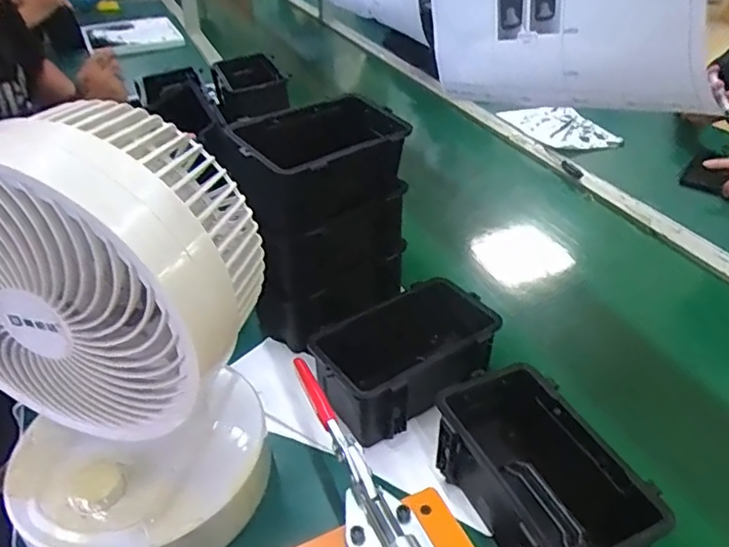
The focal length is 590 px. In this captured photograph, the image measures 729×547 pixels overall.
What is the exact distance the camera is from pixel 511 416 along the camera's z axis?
1.862ft

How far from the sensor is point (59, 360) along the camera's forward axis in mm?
389

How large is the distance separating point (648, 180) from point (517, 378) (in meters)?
0.641

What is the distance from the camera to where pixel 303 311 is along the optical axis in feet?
2.188

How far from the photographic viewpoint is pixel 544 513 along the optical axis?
510 millimetres

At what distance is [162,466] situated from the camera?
465 millimetres

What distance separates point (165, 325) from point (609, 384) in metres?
0.498

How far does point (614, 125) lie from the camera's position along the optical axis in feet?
4.196

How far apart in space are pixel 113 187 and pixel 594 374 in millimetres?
545

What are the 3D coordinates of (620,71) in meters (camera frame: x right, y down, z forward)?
(0.158, -0.125, 0.365)

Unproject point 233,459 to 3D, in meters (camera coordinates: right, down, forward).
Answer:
(-0.103, 0.147, 0.466)

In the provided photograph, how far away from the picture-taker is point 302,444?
21.89 inches

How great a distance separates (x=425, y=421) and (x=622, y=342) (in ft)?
0.849

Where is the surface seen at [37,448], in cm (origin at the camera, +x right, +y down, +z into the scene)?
(-27.0, 14.4, 48.8)

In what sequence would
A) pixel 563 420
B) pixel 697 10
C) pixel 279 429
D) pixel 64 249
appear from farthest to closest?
pixel 279 429, pixel 563 420, pixel 64 249, pixel 697 10

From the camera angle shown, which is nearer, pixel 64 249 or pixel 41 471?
pixel 64 249

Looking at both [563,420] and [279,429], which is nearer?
[563,420]

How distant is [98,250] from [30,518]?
0.807 feet

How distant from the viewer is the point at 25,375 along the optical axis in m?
0.424

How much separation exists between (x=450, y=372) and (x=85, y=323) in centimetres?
33.7

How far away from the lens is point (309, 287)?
64.5 centimetres

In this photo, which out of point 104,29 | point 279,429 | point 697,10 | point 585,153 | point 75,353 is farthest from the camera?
point 104,29

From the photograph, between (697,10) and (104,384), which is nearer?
(697,10)
